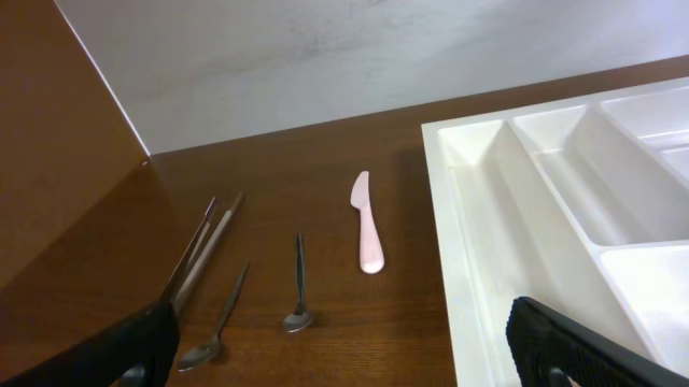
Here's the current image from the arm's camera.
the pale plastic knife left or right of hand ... right
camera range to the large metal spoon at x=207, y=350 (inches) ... 11.2
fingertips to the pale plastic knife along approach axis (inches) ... 7.4
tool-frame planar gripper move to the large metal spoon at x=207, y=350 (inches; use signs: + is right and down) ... [-4.4, +6.6]
